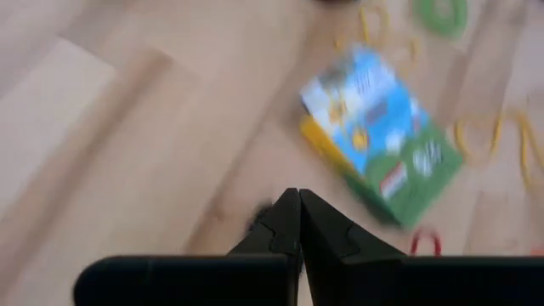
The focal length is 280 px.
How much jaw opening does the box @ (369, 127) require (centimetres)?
About 7.5 cm
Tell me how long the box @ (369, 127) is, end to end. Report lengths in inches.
About 4.3 in
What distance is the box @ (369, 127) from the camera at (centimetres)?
About 18.0 cm
